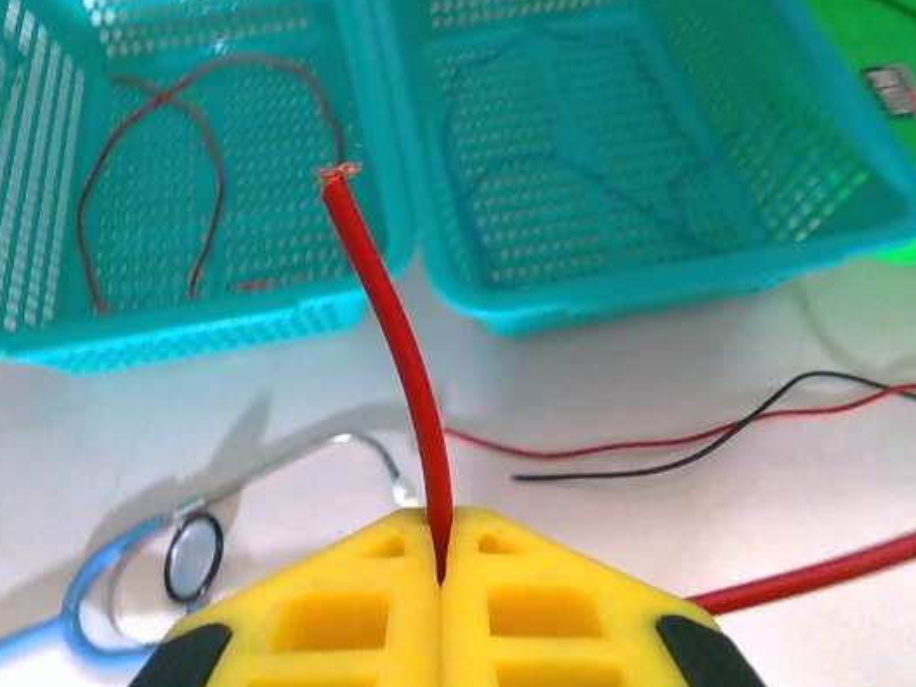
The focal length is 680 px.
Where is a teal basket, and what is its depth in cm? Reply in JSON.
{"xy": [637, 130], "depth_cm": 50.8}
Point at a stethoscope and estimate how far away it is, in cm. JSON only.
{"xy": [195, 554], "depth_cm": 36.7}
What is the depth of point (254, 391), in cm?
41.9
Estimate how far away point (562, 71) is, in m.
0.542
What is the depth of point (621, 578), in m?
0.072
